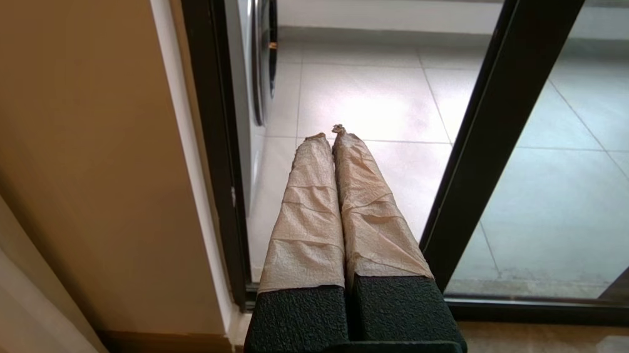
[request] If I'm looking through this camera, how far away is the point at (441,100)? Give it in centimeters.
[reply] 171.5 cm
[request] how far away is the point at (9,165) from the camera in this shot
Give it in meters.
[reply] 0.532 m
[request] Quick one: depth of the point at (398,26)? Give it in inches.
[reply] 79.6 in
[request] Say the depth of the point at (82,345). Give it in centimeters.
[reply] 73.5 cm
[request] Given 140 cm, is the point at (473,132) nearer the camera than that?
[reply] yes
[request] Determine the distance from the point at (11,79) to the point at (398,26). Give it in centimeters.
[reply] 186.0 cm
